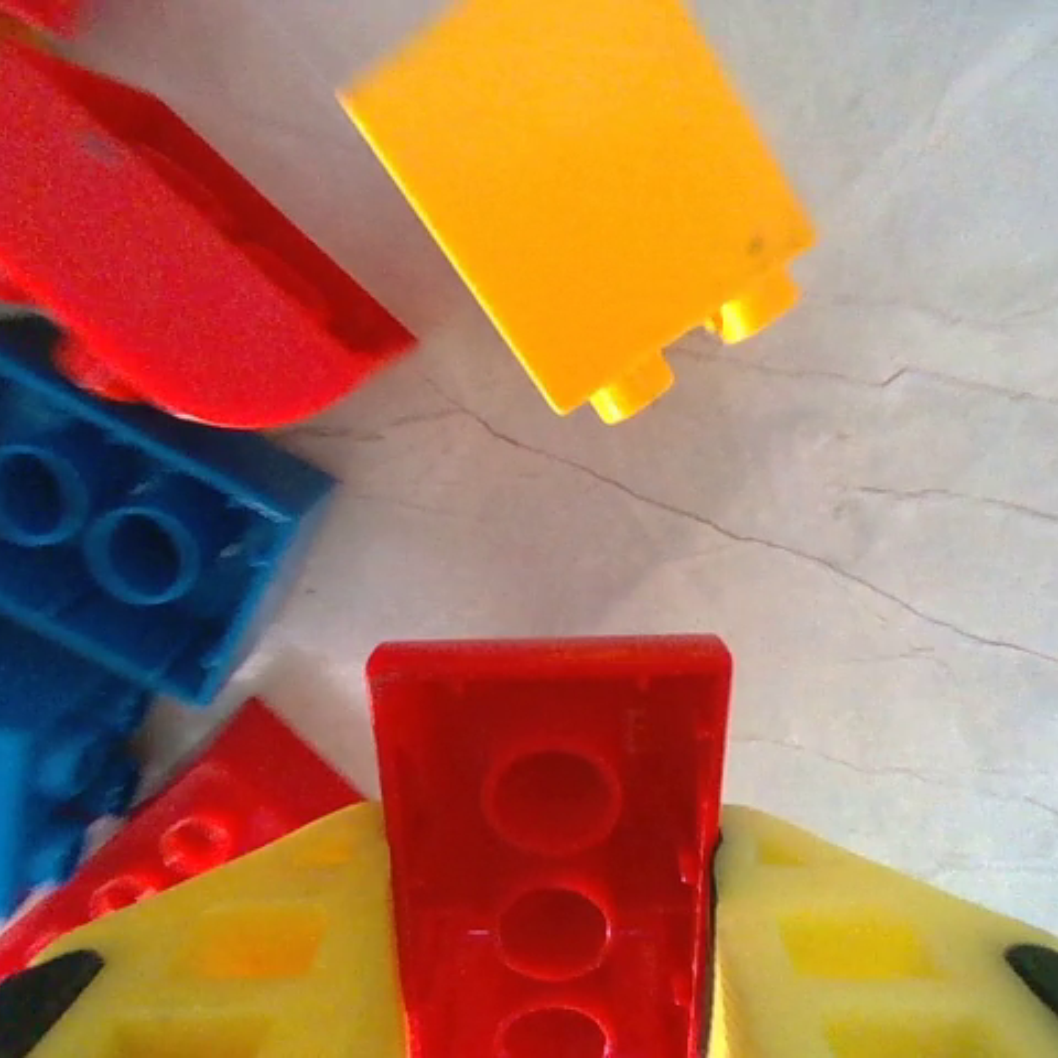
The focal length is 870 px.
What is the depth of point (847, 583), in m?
0.129
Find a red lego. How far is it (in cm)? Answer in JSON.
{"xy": [554, 770], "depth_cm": 7.8}
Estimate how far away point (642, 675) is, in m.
0.074
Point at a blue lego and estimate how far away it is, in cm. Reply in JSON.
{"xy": [133, 534], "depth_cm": 11.2}
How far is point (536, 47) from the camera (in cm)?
8.1
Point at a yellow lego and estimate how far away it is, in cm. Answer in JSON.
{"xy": [574, 144], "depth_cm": 8.3}
